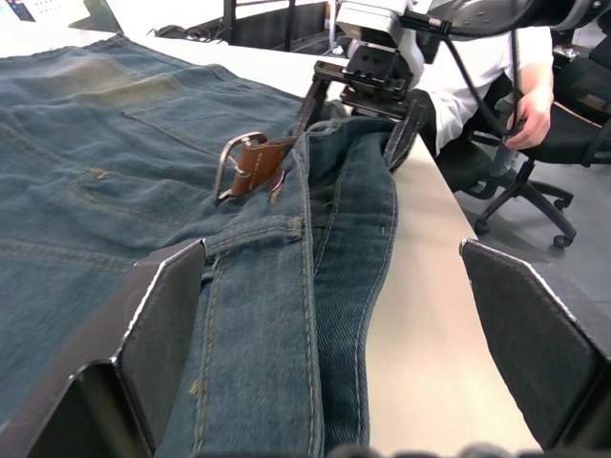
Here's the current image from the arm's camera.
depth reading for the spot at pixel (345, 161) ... 27 centimeters
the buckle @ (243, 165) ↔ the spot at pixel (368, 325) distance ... 12 centimeters
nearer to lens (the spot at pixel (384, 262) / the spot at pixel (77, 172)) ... the spot at pixel (384, 262)
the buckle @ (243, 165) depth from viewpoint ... 23 centimeters
